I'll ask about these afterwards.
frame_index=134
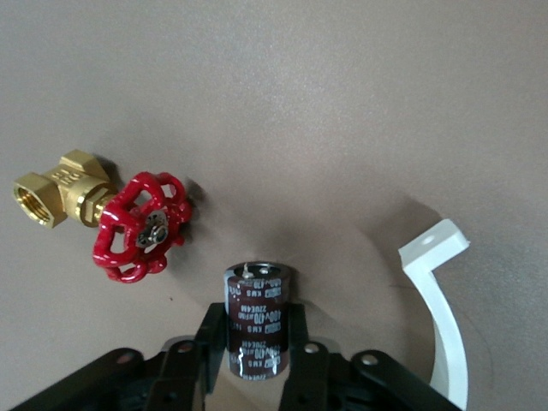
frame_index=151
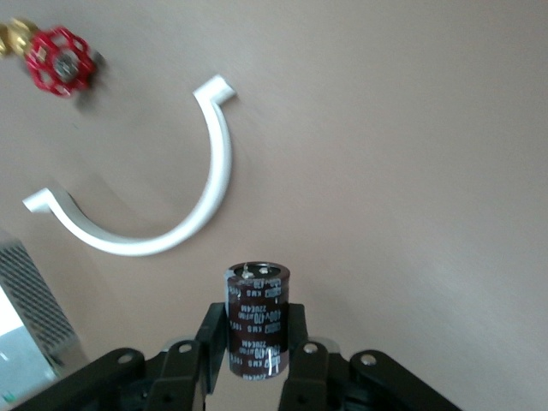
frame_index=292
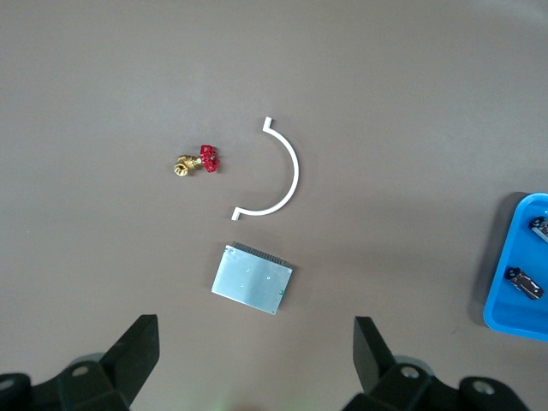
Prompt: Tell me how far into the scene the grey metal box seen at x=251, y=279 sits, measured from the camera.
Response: 24.5 inches

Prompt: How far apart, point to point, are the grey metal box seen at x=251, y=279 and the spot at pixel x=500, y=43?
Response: 23.6 inches

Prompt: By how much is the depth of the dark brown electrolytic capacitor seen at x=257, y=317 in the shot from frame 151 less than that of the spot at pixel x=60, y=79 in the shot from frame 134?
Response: 1.2 inches

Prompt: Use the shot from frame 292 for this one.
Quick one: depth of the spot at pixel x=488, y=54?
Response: 22.2 inches

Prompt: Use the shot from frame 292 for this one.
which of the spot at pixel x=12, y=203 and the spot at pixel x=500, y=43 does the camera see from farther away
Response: The spot at pixel x=12, y=203

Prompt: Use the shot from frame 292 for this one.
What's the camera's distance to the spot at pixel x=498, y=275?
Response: 23.3 inches

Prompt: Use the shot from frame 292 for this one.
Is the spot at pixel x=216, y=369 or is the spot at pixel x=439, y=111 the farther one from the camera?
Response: The spot at pixel x=216, y=369

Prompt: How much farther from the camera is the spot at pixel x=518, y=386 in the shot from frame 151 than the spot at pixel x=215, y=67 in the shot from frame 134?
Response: 4.7 inches

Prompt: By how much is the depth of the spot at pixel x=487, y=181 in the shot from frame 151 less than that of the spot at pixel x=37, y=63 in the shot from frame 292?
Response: 14.2 inches

